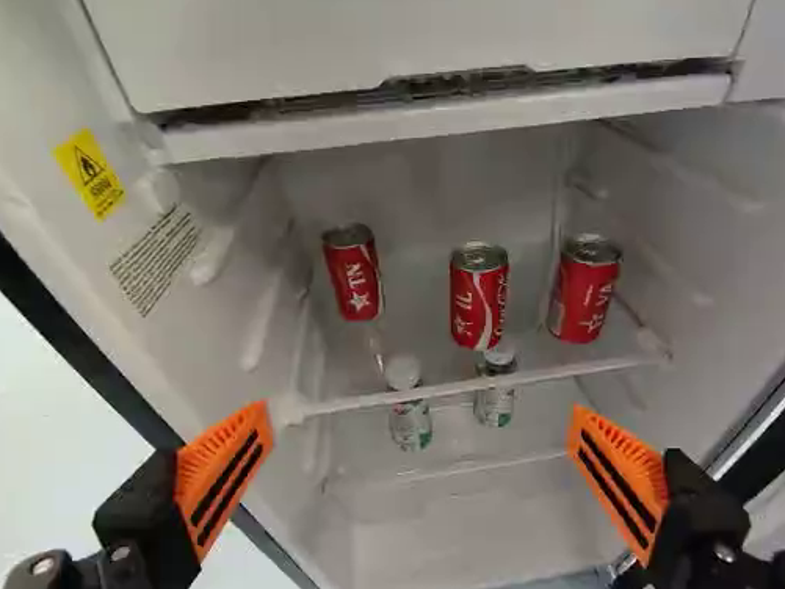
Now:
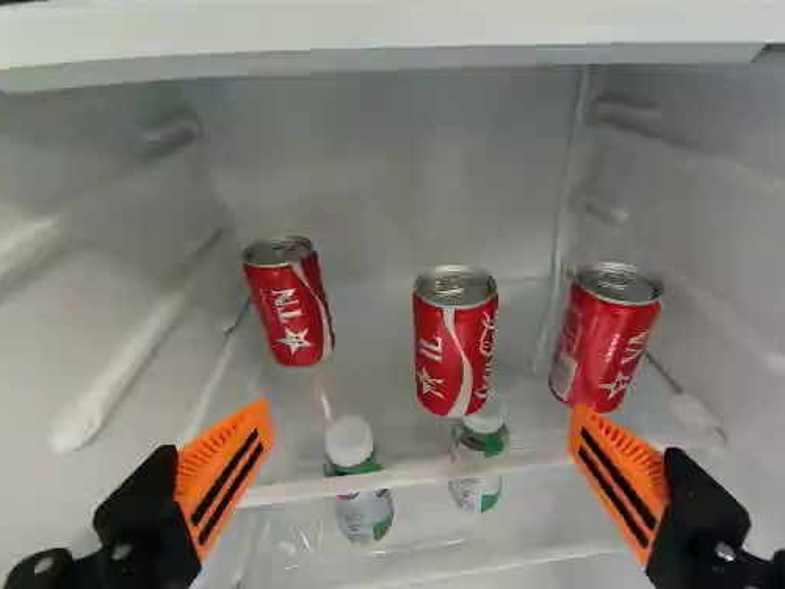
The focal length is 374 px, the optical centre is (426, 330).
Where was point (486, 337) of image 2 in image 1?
[501, 291]
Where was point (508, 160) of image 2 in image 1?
[513, 150]
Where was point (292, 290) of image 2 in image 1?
[359, 264]
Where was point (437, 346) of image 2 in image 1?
[468, 299]
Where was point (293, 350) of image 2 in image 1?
[358, 308]
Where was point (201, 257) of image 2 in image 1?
[285, 242]
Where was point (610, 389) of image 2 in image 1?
[589, 325]
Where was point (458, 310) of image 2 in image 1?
[481, 274]
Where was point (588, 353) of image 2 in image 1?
[572, 300]
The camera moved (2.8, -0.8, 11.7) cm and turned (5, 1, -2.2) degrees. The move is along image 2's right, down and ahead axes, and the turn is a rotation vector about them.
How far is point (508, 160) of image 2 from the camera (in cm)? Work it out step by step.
Match in image 1: (513, 150)
Lens distortion: small
With the camera's turn undone = (513, 150) rotated by (-5, -1, 2.2) degrees = (509, 192)
Parallax in y = 192 - 160 = 32 px
Pixels from centre = 192 - 330 = -138 px
Depth = (focal length * move down - pixels from centre * move ahead) / parallax = (374 * (-0.8) - (-138) * 11.7) / 32 = (-299.2 - (-1614.6)) / 32 = 1315.4 / 32 = 41.1 cm
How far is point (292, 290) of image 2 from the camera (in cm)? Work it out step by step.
Match in image 1: (359, 264)
Lens distortion: small
With the camera's turn undone = (359, 264) rotated by (-5, -1, 2.2) degrees = (355, 294)
Parallax in x = 355 - 292 = 63 px
Pixels from centre = 355 - 426 = -71 px
Depth = (focal length * move right - pixels from centre * move ahead) / parallax = (374 * 2.8 - (-71) * 11.7) / 63 = (1047.2 - (-830.7)) / 63 = 1877.9 / 63 = 29.8 cm
